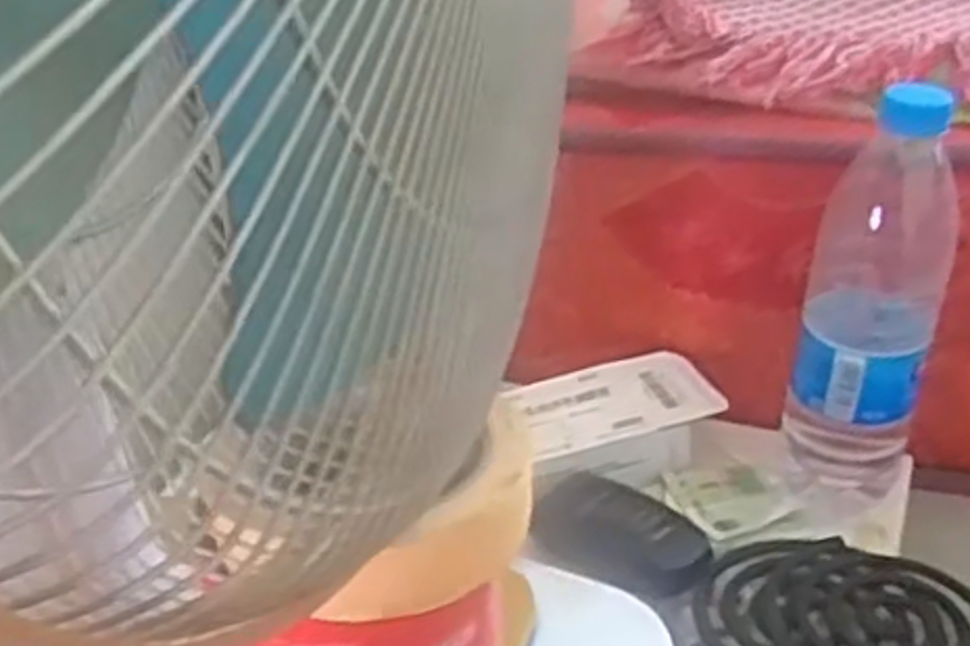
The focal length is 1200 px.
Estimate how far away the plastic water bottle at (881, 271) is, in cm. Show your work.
Edge pixels: (926, 83), (823, 493)
Actual span ~ 21.3 cm
Span in the image = sqrt((926 - 823)**2 + (493 - 83)**2) = 423 px
Depth = focal length * actual span / span in the image = 1200 * 21.3 / 423 = 60.4 cm
